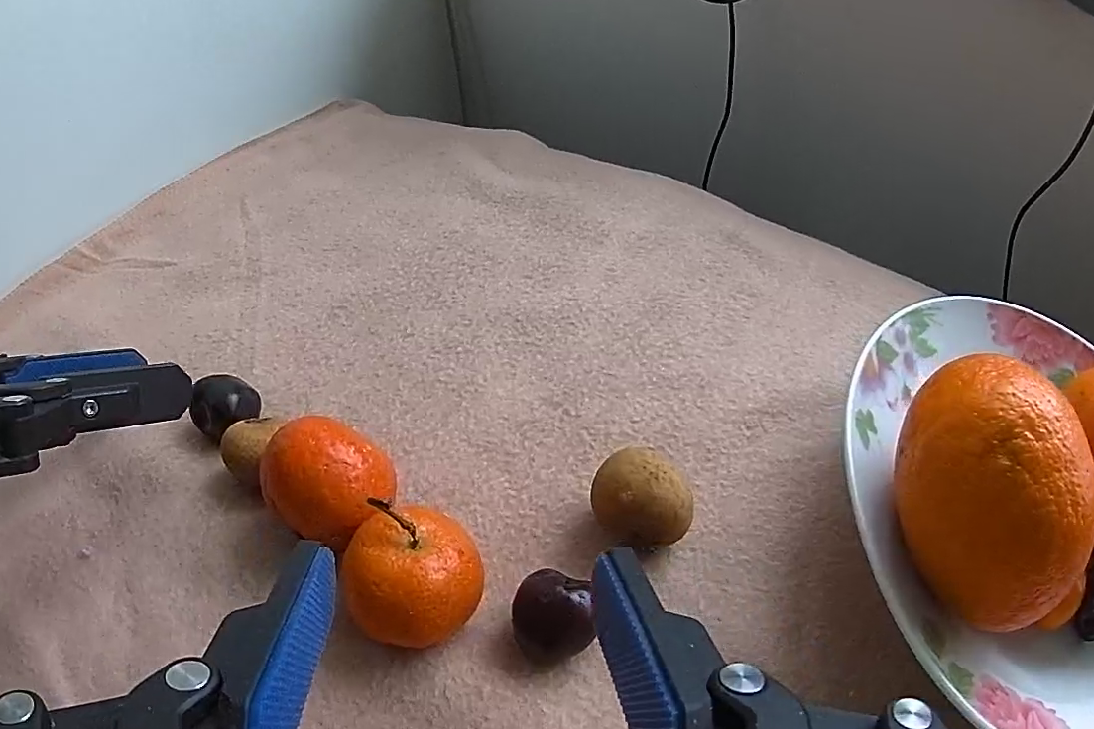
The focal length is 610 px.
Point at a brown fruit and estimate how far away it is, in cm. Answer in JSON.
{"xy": [643, 500], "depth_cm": 15.5}
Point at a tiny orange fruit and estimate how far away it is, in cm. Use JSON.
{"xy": [412, 576], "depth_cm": 14.1}
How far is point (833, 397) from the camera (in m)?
0.19
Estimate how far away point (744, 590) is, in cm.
15.3
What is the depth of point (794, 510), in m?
0.17
